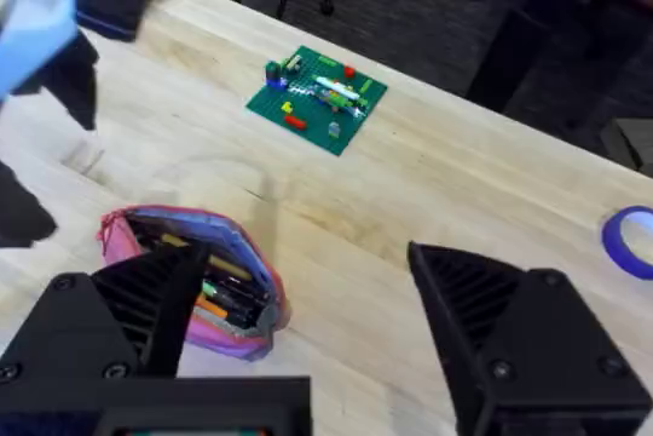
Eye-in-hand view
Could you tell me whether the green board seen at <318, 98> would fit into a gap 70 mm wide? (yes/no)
no
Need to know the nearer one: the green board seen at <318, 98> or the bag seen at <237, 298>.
bag
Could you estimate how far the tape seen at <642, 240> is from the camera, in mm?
591
